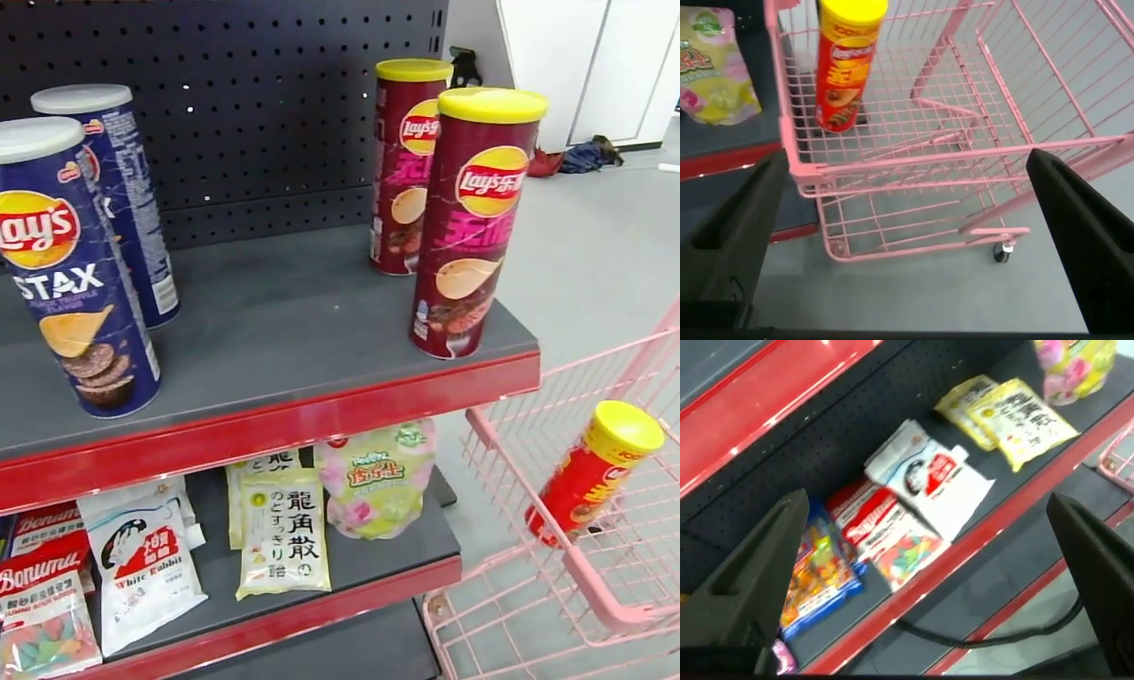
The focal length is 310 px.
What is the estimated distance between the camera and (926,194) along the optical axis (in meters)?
1.095

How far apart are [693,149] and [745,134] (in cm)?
9.3

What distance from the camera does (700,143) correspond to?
53.9 centimetres

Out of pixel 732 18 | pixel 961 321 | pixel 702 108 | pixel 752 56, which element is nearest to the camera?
pixel 732 18

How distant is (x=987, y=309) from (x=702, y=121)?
3.068 feet

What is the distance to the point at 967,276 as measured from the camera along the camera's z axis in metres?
1.018

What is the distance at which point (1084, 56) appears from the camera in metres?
1.576

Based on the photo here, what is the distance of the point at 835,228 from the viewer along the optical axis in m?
0.964

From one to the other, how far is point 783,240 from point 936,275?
1.624 feet

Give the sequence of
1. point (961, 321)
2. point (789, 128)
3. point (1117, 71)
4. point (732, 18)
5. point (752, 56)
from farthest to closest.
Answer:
1. point (1117, 71)
2. point (961, 321)
3. point (752, 56)
4. point (732, 18)
5. point (789, 128)

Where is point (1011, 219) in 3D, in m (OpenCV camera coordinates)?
(0.358, 0.174, 1.108)

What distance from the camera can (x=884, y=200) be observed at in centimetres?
105.9

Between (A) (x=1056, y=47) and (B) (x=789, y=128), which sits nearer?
(B) (x=789, y=128)

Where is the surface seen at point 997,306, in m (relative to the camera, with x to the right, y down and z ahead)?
(0.281, 0.433, 1.001)

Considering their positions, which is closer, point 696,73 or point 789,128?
point 789,128

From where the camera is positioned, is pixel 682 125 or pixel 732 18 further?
pixel 682 125

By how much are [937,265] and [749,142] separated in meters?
0.705

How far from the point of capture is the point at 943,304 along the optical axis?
0.976 meters

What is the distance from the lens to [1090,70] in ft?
5.047

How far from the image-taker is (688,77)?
0.474 metres

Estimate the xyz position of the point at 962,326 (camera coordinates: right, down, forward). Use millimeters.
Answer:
(166, 480, 960)

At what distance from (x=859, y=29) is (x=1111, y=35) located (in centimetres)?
181.4

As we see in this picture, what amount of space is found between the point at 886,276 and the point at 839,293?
15.4 cm
